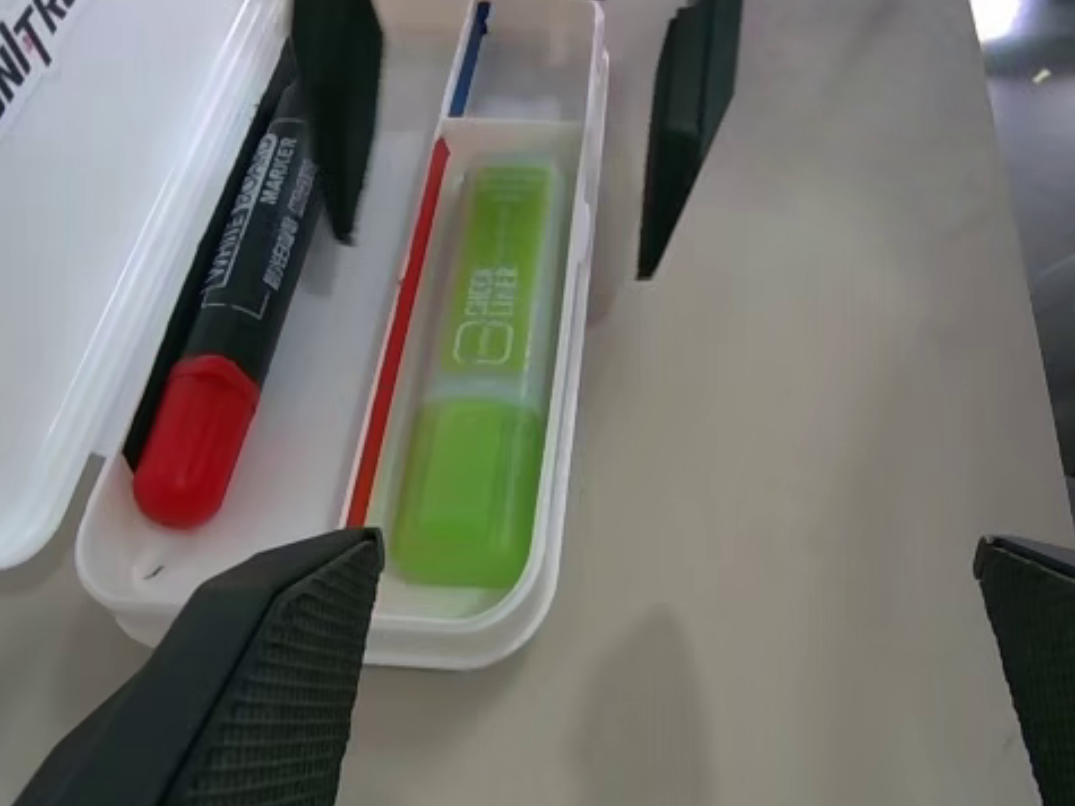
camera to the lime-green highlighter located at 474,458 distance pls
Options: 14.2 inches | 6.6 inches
6.6 inches
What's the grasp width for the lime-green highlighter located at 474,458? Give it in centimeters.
2.4 centimeters
